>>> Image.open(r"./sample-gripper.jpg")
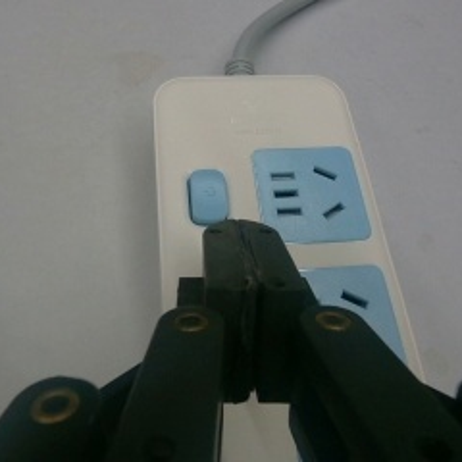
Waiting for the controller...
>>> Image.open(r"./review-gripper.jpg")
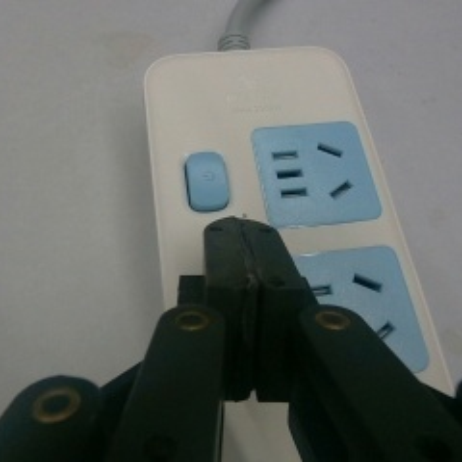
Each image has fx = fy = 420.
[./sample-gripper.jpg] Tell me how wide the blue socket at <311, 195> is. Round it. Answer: 3 cm
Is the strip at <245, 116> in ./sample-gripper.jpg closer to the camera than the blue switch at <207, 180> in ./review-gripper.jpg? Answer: Nope
